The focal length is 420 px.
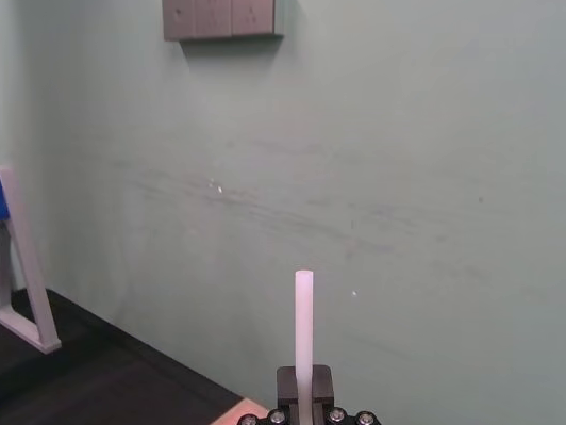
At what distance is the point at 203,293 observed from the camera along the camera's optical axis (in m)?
0.973

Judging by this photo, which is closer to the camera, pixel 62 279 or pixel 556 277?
pixel 556 277

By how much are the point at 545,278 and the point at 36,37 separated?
4.308ft

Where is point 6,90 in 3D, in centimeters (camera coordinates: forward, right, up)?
(129.9, -86.0, 38.1)

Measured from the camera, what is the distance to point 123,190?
1.064 m

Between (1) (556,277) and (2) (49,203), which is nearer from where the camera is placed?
(1) (556,277)

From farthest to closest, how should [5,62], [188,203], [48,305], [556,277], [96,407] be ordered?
[5,62] > [188,203] > [48,305] > [556,277] > [96,407]

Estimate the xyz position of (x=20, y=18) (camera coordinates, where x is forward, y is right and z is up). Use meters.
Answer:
(1.173, -0.733, 0.542)

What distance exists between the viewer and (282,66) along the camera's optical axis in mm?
739

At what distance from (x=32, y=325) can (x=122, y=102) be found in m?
0.554

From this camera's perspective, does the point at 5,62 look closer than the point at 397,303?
No

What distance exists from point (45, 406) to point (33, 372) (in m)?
0.083

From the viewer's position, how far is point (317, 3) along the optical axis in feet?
2.235

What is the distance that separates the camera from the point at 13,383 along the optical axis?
55.5cm

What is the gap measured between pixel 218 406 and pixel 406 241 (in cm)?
37.6

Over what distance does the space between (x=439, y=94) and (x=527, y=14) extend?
0.441ft

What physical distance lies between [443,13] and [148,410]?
2.161ft

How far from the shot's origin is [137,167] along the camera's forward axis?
1012 mm

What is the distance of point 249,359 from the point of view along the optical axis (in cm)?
93.3

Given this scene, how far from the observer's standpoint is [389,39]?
62.8 centimetres

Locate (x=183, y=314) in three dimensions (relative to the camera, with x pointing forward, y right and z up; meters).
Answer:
(1.032, -0.248, -0.255)

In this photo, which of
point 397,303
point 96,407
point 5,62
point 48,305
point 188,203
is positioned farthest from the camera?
point 5,62

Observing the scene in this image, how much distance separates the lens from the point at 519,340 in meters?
0.604
